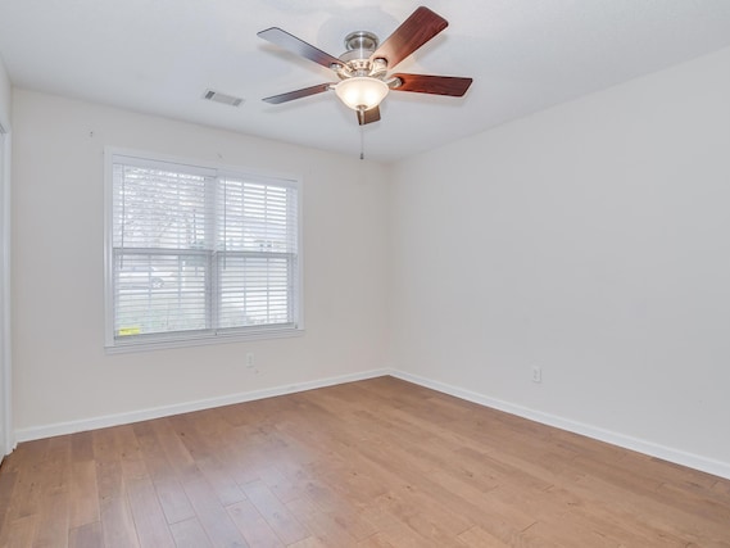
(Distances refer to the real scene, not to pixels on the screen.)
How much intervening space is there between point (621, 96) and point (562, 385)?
2.12 meters

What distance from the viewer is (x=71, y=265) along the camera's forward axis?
3102 mm

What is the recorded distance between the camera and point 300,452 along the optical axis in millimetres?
2812

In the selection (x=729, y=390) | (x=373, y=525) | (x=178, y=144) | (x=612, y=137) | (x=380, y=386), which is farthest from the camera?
(x=380, y=386)

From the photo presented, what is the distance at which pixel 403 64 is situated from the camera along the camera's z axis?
2603 millimetres

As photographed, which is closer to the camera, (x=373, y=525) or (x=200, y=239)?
(x=373, y=525)

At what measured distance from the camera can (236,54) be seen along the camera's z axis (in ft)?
8.24

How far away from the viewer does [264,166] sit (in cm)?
404

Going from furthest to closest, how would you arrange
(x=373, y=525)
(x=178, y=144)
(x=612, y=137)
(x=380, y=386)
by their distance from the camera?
(x=380, y=386)
(x=178, y=144)
(x=612, y=137)
(x=373, y=525)

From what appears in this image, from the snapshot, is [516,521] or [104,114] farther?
[104,114]

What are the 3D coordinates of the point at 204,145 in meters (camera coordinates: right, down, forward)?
(-1.42, -1.13, 3.69)

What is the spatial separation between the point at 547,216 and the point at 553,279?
51cm

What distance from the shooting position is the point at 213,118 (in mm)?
3529

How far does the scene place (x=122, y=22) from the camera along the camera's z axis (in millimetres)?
2197

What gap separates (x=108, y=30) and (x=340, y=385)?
11.5 ft

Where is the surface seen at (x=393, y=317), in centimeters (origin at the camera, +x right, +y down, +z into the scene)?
(33, 51, 491)

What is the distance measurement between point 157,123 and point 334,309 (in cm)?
239

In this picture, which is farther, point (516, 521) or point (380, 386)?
point (380, 386)

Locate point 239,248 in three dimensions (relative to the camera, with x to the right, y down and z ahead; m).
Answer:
(-1.17, -0.24, 3.89)

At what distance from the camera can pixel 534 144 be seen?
3.46 m

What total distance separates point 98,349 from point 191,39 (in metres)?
2.35

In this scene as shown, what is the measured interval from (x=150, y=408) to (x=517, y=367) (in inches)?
120

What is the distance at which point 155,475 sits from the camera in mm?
2473
